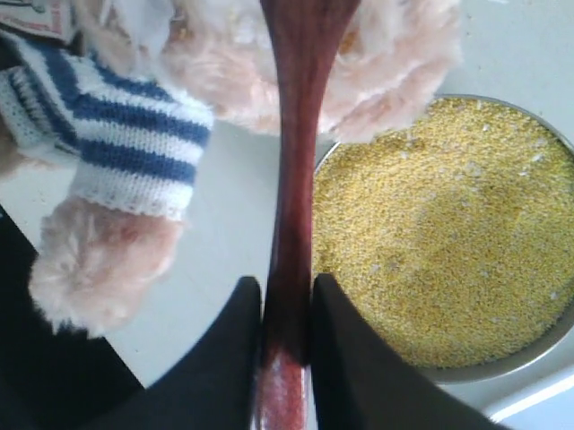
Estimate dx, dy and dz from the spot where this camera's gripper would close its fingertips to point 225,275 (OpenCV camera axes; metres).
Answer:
(-0.042, 0.025, 0.195)

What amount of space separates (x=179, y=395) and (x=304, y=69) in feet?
0.240

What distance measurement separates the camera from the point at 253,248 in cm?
30.9

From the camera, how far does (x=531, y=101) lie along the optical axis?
10.77 inches

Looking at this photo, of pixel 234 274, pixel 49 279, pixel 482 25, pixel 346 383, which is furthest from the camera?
pixel 234 274

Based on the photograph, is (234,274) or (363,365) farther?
(234,274)

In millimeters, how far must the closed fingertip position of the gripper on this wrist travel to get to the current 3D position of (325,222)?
119

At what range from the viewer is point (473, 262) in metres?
0.240

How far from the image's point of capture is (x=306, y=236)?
106 millimetres

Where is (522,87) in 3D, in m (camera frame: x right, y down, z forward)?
(0.145, -0.067, 0.273)

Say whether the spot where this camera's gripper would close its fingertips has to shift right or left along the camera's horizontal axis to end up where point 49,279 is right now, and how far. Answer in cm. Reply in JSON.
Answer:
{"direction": "left", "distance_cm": 7.4}

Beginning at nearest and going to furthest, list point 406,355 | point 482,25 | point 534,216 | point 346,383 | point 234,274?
point 346,383 → point 534,216 → point 406,355 → point 482,25 → point 234,274

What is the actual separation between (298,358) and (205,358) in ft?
0.103

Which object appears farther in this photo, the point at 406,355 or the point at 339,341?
the point at 406,355

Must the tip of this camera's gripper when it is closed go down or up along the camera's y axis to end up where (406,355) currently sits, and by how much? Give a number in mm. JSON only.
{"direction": "down", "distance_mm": 56}

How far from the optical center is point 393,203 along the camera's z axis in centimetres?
23.9

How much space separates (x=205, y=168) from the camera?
0.305m

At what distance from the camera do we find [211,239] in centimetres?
31.2

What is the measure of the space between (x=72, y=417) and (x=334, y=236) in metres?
0.279

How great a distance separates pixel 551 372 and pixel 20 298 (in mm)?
380

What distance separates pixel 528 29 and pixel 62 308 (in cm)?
28.5

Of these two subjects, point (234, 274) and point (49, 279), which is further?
point (234, 274)

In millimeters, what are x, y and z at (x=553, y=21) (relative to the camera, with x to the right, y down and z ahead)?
(160, -104, 265)

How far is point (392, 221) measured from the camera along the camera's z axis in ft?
0.791

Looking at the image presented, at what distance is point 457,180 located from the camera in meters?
0.234

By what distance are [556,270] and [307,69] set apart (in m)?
0.190

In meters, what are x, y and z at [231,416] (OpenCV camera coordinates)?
(-0.008, 0.034, 0.069)
